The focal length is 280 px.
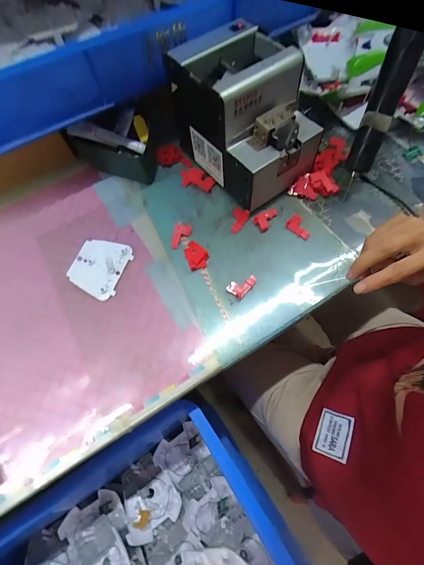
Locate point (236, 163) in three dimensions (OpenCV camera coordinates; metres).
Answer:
(0.031, -0.151, 0.356)

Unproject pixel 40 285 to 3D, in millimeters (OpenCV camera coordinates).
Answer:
(-238, 4, 388)

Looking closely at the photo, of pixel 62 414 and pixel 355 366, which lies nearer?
pixel 62 414

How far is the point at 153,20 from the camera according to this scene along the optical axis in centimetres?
34.4

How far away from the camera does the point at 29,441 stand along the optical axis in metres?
0.301

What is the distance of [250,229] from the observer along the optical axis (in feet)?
1.313

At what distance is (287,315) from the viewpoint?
34.5cm

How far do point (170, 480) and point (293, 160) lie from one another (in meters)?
0.549

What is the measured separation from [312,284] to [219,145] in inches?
8.45

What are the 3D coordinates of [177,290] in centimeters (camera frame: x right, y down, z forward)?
(-4.5, 1.1, 37.0)

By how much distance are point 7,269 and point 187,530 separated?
49.7cm

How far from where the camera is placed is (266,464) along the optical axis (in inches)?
35.86

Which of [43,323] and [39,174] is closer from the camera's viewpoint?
[43,323]

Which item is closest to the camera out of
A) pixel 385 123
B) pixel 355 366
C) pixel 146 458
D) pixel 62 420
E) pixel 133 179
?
pixel 62 420

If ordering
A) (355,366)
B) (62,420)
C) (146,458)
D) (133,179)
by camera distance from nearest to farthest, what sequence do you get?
(62,420) < (355,366) < (133,179) < (146,458)

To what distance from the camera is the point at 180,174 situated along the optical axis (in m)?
0.456

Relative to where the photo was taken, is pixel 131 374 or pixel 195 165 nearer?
pixel 131 374

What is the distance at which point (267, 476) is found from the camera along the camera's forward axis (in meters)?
0.891

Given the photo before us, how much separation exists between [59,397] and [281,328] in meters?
0.273

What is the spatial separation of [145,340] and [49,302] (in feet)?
0.462

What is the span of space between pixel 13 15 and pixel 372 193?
546 millimetres

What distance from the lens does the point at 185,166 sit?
0.457 meters

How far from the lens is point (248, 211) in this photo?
402 millimetres
